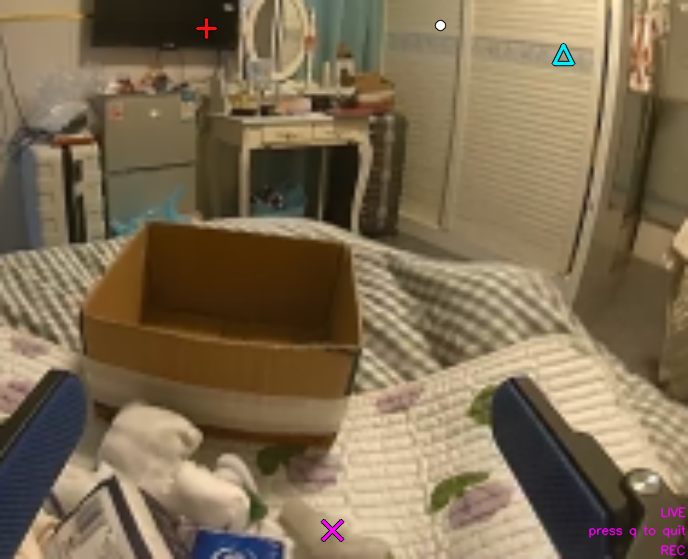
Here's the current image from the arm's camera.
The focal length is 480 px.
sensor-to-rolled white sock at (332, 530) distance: 0.30 meters
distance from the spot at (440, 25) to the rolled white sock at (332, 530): 2.65 meters
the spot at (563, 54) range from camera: 1.90 meters
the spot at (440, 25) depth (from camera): 2.37 meters
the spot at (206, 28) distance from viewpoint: 1.98 meters
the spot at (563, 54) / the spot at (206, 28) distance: 1.68 meters
